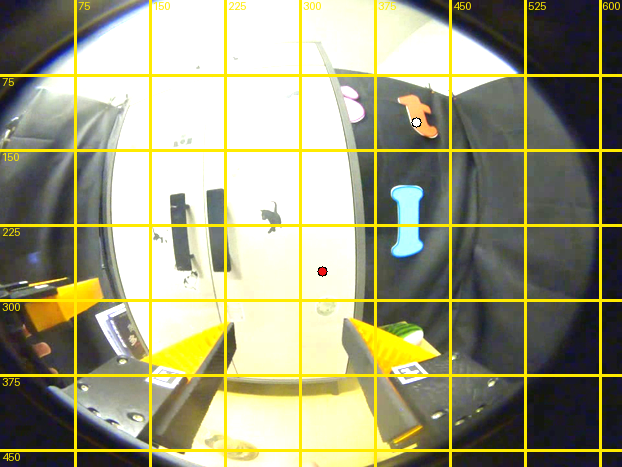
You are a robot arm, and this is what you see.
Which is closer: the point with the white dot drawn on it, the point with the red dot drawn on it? The point with the red dot drawn on it.
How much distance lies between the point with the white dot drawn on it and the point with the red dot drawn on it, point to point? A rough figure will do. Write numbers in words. Eighty-one centimetres.
